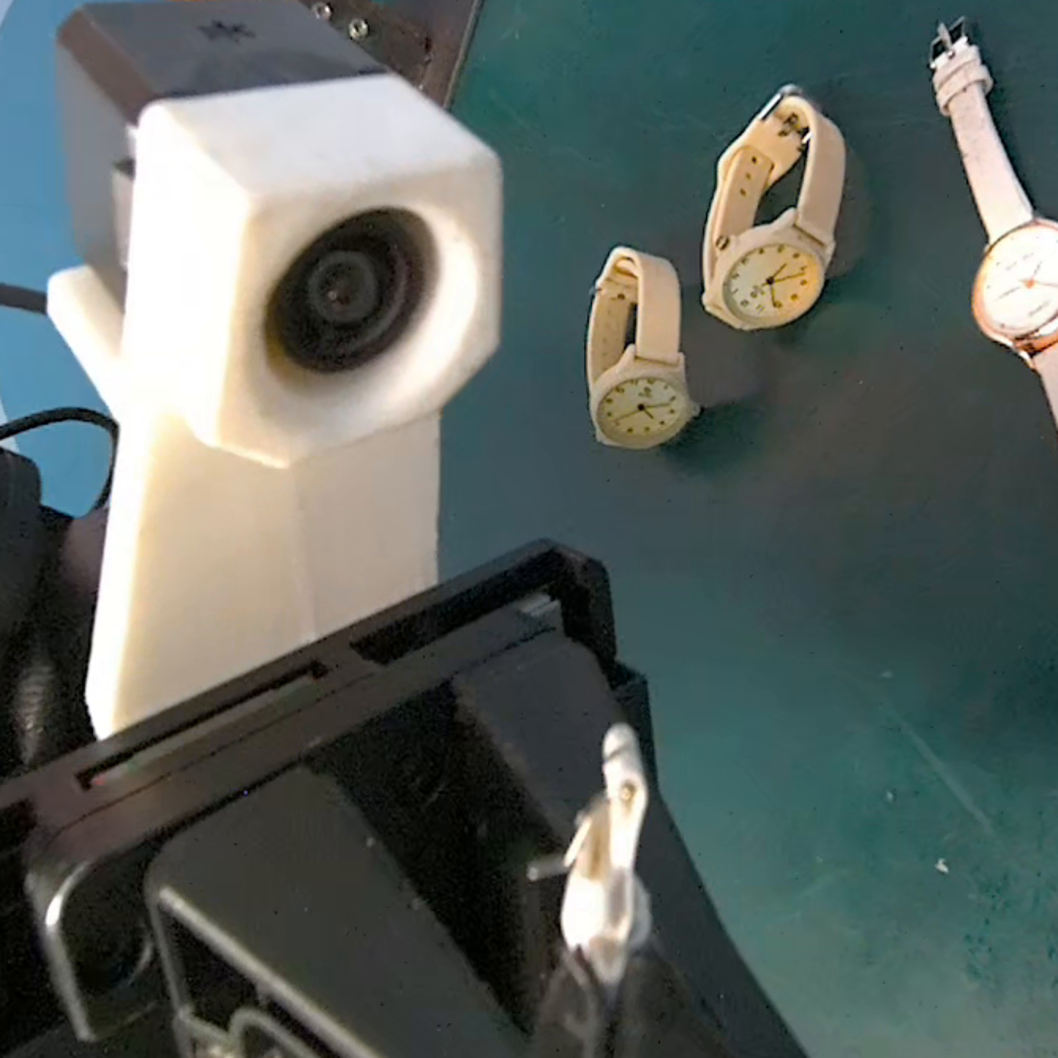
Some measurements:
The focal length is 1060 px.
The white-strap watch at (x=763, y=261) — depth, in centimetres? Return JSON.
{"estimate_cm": 31.4}
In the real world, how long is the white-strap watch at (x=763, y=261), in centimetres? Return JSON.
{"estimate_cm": 7.5}
